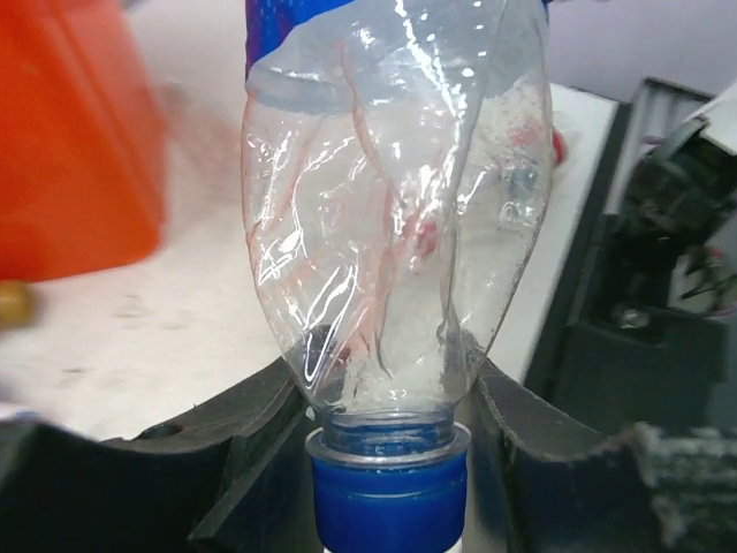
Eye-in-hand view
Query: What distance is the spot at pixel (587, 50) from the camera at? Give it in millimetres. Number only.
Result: 649
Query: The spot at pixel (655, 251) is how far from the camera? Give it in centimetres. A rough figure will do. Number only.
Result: 44
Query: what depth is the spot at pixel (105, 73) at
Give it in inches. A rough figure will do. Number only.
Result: 16
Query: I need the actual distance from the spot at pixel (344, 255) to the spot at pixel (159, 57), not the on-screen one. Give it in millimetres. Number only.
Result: 722
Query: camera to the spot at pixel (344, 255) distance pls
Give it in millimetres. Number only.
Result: 88
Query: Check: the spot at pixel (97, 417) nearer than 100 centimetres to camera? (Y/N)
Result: Y
